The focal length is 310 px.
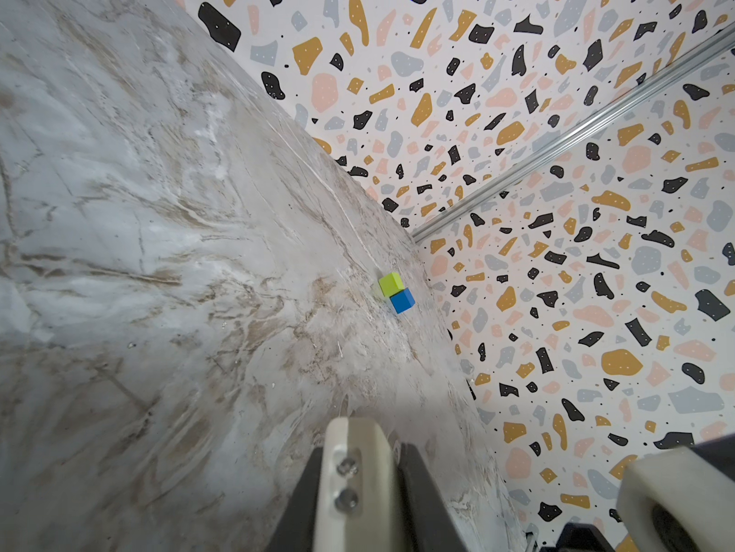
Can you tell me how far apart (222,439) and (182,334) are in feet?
0.23

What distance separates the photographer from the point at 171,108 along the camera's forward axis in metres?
0.29

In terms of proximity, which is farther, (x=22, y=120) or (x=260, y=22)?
(x=260, y=22)

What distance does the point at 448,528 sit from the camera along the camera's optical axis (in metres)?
0.06

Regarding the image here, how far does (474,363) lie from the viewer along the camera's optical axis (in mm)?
792

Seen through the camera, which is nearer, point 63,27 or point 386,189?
point 63,27

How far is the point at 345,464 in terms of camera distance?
0.241ft

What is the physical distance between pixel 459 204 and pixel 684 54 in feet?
1.74

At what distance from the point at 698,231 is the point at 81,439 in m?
0.97

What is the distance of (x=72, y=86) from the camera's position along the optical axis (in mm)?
217

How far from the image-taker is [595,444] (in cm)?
63.0

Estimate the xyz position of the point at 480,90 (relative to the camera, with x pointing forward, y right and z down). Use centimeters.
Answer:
(64.8, 22.7, -34.9)

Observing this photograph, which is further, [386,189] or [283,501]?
[386,189]

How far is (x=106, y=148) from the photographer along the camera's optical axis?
0.710 ft

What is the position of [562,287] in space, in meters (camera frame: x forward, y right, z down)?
(0.743, 0.463, 0.027)

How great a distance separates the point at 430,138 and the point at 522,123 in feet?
0.74

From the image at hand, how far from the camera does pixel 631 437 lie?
0.61 metres

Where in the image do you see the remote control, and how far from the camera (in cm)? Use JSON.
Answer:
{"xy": [356, 459], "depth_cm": 7.5}
